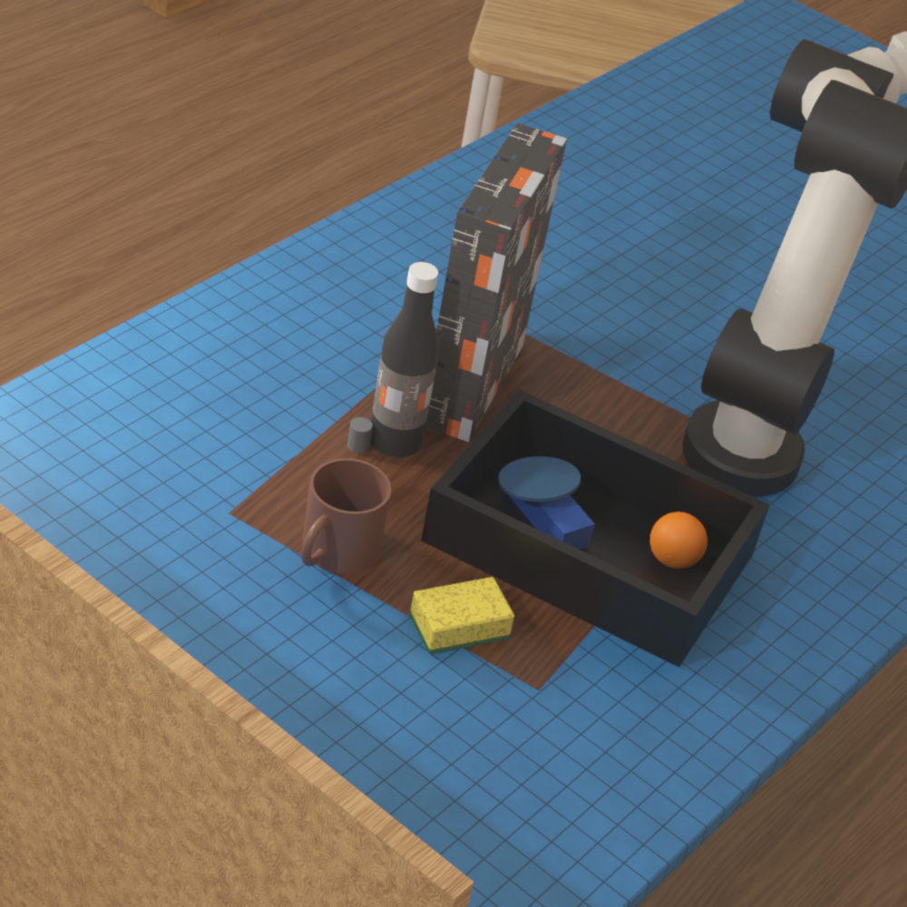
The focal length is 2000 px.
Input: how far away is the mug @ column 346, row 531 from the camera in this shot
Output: About 2.00 metres.
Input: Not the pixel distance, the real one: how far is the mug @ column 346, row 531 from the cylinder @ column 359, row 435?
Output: About 0.19 metres.
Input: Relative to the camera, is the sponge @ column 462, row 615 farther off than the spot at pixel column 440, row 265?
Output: No.
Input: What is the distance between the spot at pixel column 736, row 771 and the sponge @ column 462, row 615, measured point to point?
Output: About 0.30 metres.
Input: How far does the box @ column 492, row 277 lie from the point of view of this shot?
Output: About 2.07 metres.
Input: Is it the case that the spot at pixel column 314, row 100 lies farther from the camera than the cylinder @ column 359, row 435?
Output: Yes.
